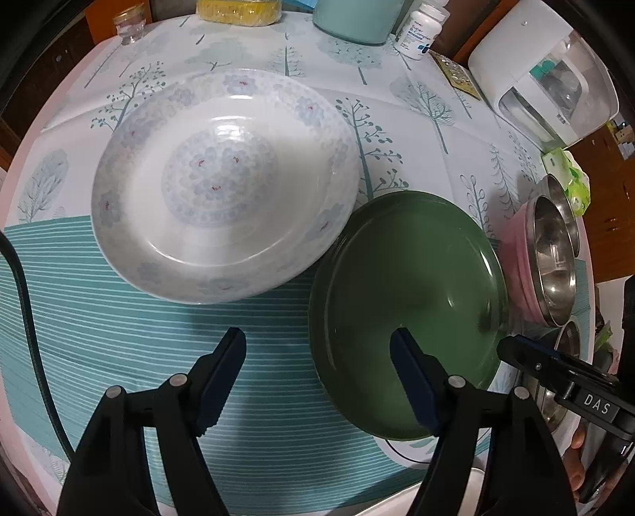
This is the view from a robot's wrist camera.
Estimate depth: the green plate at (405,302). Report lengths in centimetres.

Somewhere near 15.6 centimetres.

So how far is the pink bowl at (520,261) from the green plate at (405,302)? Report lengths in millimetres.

Looks like 104 millimetres.

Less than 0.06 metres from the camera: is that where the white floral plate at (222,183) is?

no

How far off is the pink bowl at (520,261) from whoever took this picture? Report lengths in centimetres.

That's 14.1 centimetres.

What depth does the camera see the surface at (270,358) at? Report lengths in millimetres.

137 millimetres or so.

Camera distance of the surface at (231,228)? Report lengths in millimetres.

Somewhere near 142 millimetres.

